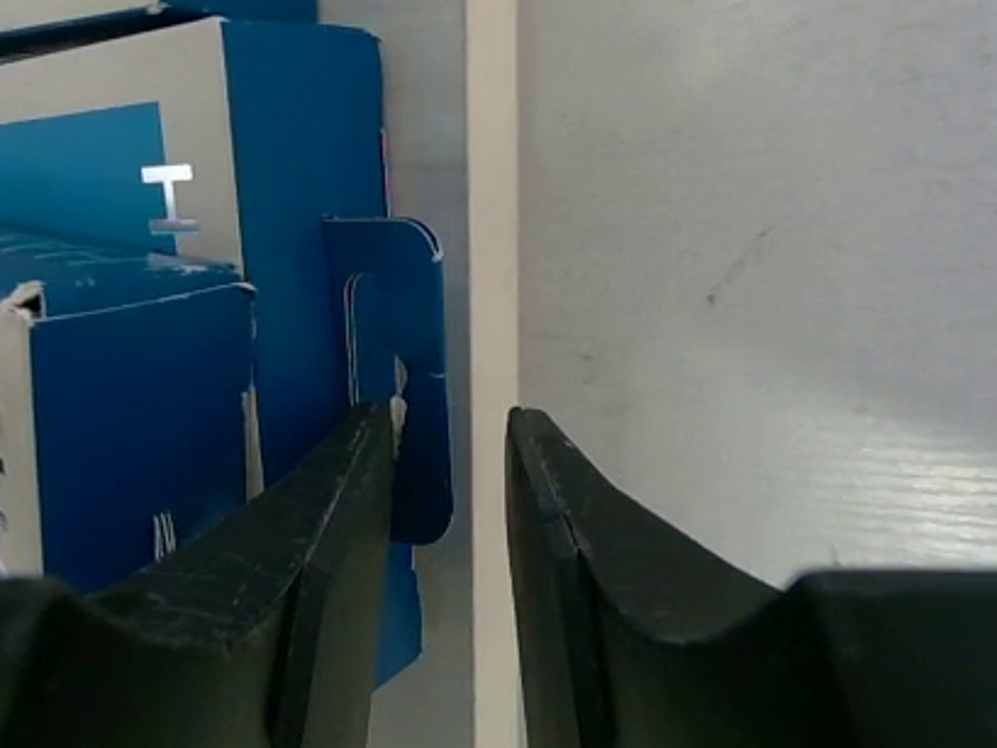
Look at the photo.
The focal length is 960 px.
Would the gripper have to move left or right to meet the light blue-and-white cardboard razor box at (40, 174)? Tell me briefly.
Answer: Left!
